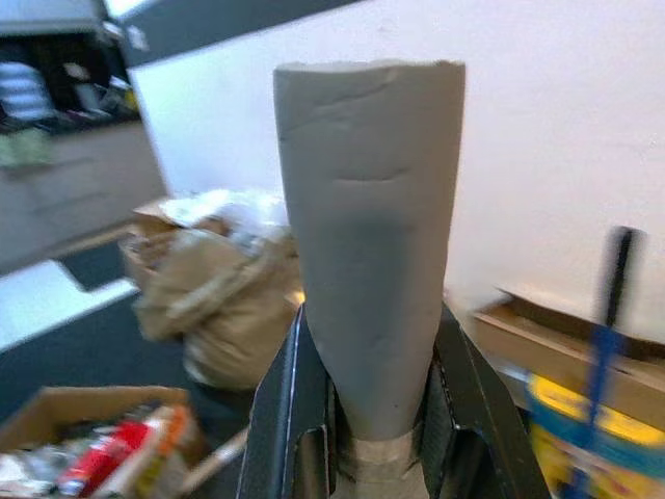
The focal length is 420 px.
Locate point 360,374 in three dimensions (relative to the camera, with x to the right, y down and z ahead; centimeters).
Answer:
(0.4, 2.1, 6.7)

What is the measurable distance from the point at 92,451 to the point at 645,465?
120.0 centimetres

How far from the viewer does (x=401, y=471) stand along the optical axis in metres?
0.083

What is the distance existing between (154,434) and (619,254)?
1.054m

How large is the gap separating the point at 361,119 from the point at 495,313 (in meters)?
1.000

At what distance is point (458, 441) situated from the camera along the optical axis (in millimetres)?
65

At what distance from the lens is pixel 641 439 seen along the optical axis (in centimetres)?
73.3

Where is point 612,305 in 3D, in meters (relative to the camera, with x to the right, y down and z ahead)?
(0.297, 0.063, 0.443)

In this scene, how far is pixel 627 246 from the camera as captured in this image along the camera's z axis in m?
0.418

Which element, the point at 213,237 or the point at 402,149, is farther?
the point at 213,237

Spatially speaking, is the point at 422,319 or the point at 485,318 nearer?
the point at 422,319

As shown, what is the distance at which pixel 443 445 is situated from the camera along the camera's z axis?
2.70 inches

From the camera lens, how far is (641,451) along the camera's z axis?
73.6 cm

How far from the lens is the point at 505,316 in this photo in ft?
3.139

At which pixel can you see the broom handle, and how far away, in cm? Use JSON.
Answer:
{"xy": [369, 238], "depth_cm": 5.8}

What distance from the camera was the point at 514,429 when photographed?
0.068 metres

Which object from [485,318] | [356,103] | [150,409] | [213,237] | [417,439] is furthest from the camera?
[213,237]

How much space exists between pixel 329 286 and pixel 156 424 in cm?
118.6
